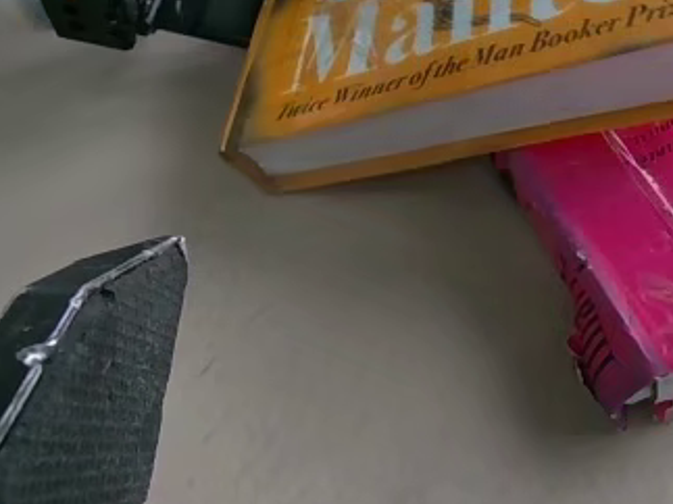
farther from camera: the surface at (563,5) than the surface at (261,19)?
no
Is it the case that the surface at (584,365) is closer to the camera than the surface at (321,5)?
yes
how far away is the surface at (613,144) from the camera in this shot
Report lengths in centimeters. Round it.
Looks like 21cm.
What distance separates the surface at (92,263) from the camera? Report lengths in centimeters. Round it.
Depth: 9cm.
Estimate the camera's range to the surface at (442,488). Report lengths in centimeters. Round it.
About 19cm from the camera.
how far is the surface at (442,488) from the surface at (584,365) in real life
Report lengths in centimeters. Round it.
The distance is about 4cm.
